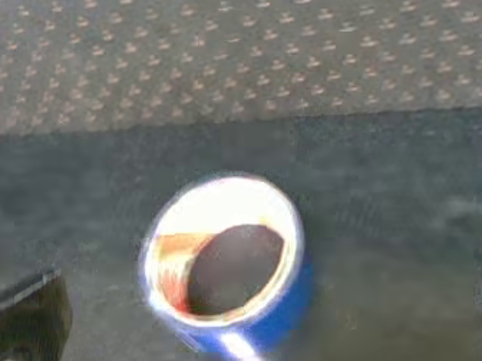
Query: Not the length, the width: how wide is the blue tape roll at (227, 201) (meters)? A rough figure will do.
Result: Around 0.10 m, I'd say.
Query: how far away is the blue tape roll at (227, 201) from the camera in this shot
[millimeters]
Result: Roughly 293 mm from the viewpoint.
